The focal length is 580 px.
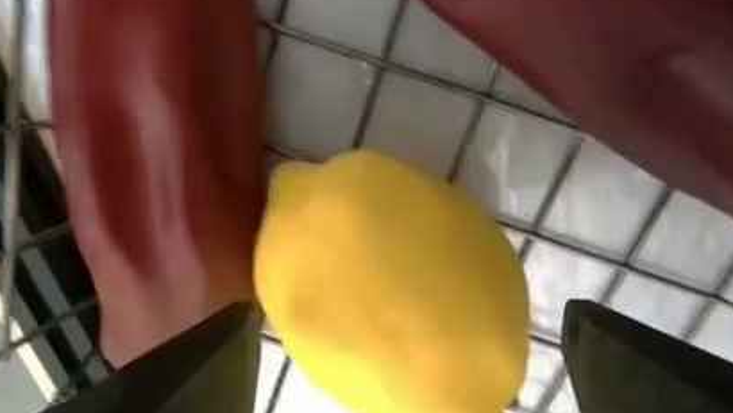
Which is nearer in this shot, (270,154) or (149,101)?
(149,101)

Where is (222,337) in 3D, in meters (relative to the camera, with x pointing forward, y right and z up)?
(0.086, -0.022, -0.020)

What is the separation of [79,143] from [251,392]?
0.225 feet

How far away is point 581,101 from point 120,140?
0.317 ft

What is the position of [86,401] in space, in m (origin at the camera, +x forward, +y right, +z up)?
(0.066, -0.033, -0.023)

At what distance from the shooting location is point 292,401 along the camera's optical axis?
19.0 centimetres

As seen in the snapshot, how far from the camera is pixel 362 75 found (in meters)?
0.148

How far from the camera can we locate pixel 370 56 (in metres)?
0.146

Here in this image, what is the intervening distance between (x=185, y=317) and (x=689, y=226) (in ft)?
0.425

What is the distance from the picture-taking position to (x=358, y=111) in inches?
5.98

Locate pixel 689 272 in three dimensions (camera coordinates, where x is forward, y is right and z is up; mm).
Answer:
(156, 87, -18)

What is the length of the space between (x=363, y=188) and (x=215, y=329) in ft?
0.151

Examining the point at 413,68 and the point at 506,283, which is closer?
the point at 506,283

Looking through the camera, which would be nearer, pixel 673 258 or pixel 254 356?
pixel 254 356

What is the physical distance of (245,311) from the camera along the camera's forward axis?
0.326 feet

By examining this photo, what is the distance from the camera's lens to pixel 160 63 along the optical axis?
117 millimetres

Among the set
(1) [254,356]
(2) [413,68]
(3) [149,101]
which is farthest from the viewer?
(2) [413,68]

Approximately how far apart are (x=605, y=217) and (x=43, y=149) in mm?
159

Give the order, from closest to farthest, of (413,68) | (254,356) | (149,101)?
(254,356)
(149,101)
(413,68)

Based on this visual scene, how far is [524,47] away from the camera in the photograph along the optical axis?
0.115m

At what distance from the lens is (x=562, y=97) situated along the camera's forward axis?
119 mm

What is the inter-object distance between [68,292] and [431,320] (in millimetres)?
123

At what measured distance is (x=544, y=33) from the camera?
11.2 cm
